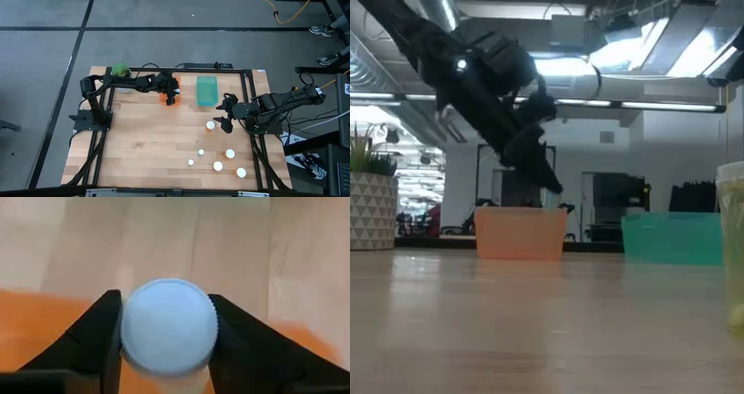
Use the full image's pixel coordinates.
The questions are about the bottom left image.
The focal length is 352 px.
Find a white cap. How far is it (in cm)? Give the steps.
Location: (126, 337)
Edge pixels: (169, 278), (169, 374)
Size in pixels = 374 - 278 = 96 px
Actual size ~ 2.4 cm
Depth = focal length * actual size / size in pixels = 352 * 2.4 / 96 = 8.8 cm
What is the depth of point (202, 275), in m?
0.214
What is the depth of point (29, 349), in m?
0.204
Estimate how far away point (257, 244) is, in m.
0.219
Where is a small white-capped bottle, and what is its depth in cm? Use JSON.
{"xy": [167, 325], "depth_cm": 8.4}
